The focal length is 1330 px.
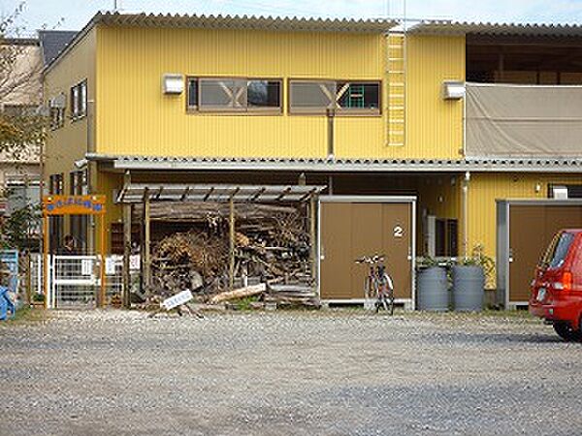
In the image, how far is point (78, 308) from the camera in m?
27.7

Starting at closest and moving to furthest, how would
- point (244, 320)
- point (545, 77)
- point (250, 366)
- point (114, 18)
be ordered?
point (250, 366) < point (244, 320) < point (114, 18) < point (545, 77)

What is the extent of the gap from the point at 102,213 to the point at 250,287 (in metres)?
3.71

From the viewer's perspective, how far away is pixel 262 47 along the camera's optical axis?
32.7m

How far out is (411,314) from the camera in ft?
90.0

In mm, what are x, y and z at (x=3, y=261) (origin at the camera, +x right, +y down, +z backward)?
(-5831, 875, -26906)

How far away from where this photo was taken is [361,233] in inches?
1125

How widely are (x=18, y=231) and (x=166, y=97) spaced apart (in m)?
5.34

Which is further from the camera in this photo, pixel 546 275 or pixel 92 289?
pixel 92 289

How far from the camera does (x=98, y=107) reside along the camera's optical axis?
3197cm

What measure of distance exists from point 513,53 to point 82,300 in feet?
45.3

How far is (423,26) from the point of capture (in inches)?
1284

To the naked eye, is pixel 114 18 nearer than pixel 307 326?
No

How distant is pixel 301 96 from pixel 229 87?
1812mm

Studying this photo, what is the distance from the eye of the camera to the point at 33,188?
167 feet

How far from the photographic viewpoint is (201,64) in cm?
3228

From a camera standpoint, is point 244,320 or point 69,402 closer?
point 69,402

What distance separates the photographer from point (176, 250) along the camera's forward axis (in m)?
28.2

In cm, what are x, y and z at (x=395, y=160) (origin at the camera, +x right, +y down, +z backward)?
(242, -134, -3081)

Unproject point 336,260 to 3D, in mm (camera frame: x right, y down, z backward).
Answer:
(968, 906, -28484)

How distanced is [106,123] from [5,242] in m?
3.74

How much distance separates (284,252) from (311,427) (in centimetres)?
1695

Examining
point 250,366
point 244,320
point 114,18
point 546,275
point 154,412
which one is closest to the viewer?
point 154,412
